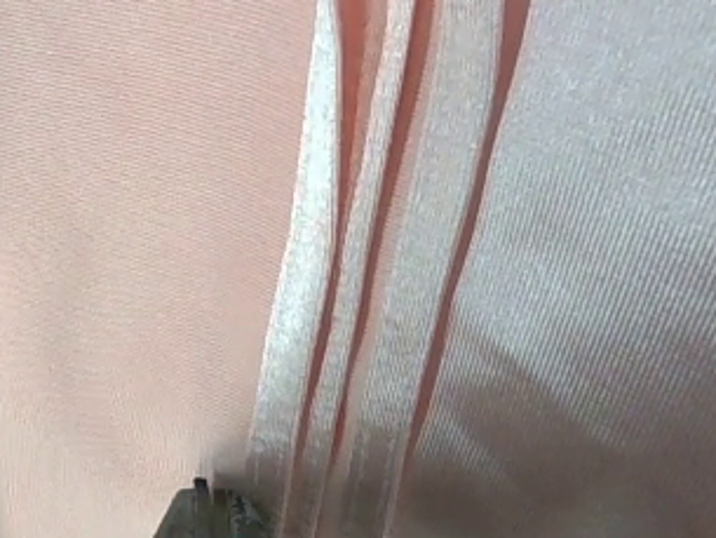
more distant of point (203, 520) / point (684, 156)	Point (203, 520)
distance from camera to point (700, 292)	0.099 m
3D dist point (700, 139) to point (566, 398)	0.032 m
